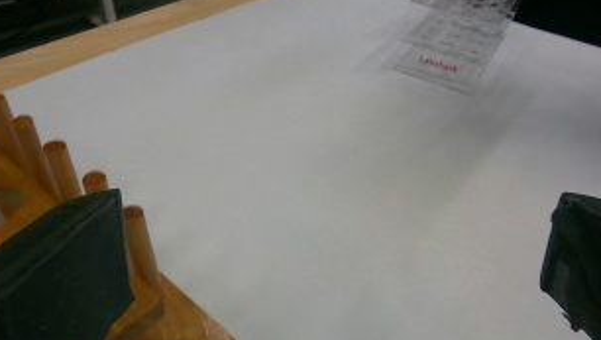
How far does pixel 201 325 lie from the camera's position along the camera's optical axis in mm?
198

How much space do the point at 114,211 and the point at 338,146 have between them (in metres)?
0.264

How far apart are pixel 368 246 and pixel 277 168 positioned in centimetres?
8.9

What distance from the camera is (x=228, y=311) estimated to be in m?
0.220

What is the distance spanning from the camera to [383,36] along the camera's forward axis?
0.494 metres

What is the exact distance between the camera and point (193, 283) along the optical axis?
9.09 inches

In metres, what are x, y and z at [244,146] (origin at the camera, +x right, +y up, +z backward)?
(-0.042, 0.017, -0.324)

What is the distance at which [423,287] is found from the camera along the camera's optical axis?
241 millimetres

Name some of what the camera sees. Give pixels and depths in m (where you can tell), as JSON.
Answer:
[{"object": "rack", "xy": [173, 339], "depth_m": 0.191}, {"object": "clear tray", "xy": [466, 30]}]

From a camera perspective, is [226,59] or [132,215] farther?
[226,59]

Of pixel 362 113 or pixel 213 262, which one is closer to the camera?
pixel 213 262

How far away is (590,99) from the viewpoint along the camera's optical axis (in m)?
0.423

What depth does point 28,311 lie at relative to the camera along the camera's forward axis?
5.8 cm

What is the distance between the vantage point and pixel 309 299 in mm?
230

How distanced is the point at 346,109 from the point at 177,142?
0.480 feet

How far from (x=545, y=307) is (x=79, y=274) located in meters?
0.248

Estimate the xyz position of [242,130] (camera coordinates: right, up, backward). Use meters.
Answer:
(-0.046, 0.031, -0.339)

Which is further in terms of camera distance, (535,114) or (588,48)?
(588,48)
